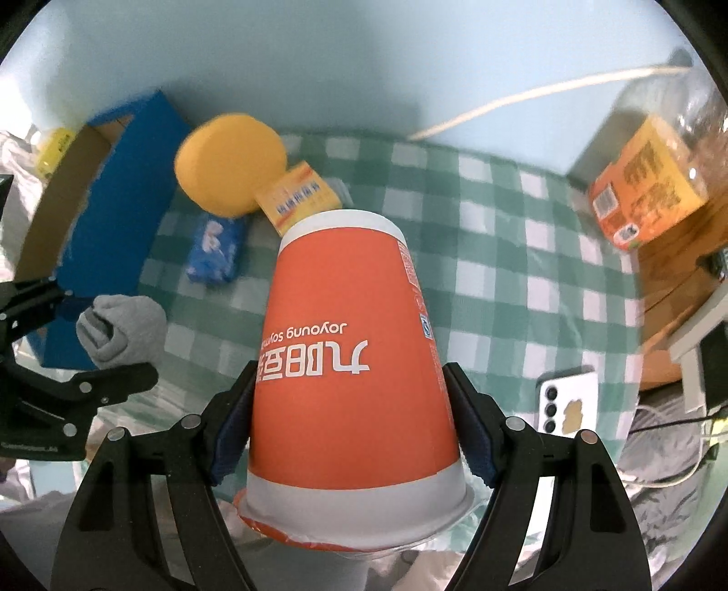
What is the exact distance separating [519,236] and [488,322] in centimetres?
10.0

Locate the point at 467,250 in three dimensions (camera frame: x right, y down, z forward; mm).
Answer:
(103, -52, 254)

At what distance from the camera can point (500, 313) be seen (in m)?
0.238

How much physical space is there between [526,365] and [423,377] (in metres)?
0.196

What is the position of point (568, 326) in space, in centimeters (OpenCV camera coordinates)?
(21.3, 2.3, 22.9)

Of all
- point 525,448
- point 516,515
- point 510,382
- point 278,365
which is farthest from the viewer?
point 510,382

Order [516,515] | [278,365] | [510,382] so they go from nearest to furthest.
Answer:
[516,515], [278,365], [510,382]

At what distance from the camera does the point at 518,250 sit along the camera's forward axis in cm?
24.8

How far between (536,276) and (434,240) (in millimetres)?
113

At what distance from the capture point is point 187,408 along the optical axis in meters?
0.239

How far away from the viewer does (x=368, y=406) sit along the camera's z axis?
0.076 metres

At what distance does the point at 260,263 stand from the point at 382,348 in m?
0.239

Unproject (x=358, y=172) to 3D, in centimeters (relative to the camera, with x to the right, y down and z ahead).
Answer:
(-0.3, -14.5, 28.6)

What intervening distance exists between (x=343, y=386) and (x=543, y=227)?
287 millimetres

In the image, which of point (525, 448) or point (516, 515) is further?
point (525, 448)

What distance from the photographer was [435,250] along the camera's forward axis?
0.852 ft

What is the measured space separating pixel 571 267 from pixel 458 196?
0.486 feet

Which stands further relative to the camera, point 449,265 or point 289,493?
point 449,265

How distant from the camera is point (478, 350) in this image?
0.770 feet

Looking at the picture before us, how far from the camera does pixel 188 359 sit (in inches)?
10.03

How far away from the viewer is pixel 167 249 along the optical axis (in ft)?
0.961

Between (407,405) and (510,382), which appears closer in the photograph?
(407,405)

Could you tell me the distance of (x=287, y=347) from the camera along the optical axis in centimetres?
9.0
